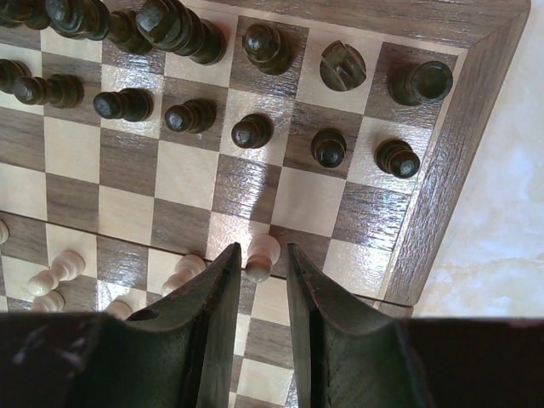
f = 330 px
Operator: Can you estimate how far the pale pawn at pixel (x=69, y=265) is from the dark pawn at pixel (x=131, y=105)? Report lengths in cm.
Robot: 9.9 centimetres
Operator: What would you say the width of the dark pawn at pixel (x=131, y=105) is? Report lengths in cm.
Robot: 1.3 centimetres
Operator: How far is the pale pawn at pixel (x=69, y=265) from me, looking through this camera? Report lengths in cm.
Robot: 18.1 centimetres
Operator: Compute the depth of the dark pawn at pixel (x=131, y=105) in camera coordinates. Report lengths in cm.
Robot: 14.2 centimetres
